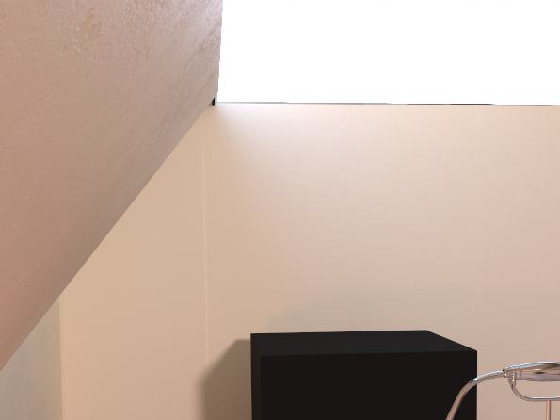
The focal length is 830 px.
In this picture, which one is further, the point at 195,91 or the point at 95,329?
the point at 95,329

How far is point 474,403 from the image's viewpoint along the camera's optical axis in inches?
129

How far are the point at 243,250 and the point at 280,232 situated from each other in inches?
8.5

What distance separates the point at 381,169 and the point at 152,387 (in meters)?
1.65

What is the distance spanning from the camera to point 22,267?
1.22 metres

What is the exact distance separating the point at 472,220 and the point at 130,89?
3.60 meters

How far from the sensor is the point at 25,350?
346 centimetres

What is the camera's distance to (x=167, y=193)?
170 inches

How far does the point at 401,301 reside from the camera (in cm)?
439

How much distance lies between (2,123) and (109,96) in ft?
0.95

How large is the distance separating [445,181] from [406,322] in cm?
78

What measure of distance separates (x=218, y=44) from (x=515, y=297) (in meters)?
3.38

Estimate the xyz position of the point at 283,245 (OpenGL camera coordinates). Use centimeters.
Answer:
(2, -18, -435)

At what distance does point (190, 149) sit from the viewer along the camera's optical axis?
434 cm

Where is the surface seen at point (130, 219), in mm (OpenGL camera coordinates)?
(-762, -53, -4287)

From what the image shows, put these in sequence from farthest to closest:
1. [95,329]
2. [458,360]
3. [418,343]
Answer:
[95,329]
[418,343]
[458,360]

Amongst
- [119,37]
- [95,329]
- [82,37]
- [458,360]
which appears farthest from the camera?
[95,329]

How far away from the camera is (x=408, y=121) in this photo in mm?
4441

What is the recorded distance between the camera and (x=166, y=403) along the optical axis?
428 cm

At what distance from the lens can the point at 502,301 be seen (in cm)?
444

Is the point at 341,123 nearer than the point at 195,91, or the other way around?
the point at 195,91

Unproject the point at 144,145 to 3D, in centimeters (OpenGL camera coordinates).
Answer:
(-23, 11, -147)

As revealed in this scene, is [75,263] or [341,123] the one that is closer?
[75,263]
